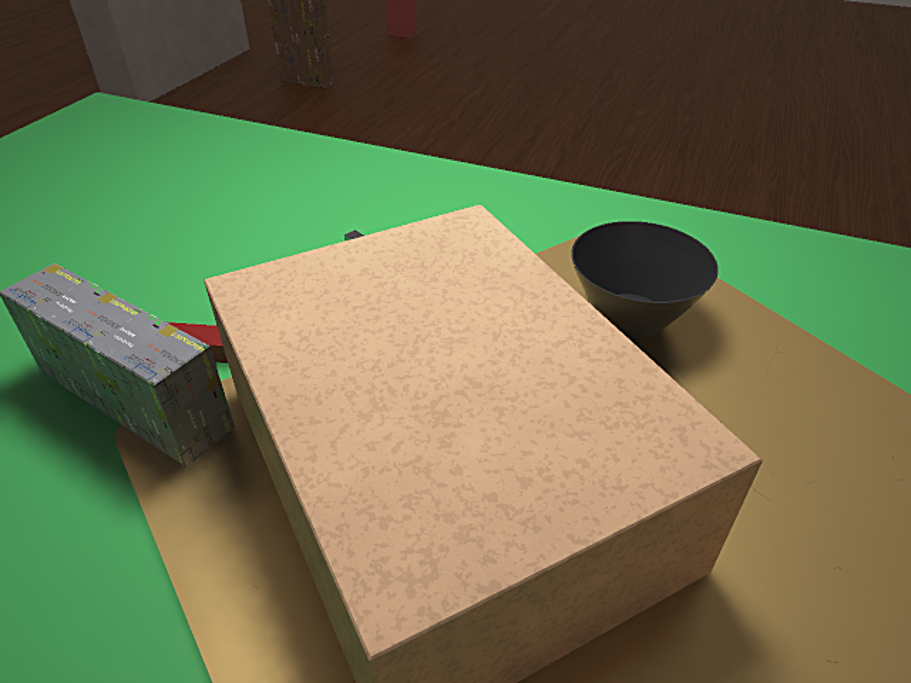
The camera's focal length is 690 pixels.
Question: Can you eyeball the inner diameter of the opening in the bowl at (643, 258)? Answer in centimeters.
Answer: 9.0 cm

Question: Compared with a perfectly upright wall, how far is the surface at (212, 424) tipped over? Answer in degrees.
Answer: 0°

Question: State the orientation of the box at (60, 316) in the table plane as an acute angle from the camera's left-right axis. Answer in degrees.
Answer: 33°

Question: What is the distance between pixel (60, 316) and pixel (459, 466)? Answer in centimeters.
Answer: 24.8 cm

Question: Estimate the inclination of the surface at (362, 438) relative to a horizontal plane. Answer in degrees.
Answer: 0°

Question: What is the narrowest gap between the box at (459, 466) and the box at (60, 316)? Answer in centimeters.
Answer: 0.8 cm

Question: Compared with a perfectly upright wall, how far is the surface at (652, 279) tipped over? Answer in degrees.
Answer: 28°

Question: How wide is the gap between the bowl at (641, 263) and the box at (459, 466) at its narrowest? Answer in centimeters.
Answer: 4.3 cm

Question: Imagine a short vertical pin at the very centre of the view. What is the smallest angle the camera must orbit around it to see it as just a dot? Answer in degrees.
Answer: 49°

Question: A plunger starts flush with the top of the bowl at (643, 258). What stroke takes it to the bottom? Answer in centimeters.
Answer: 4.6 cm

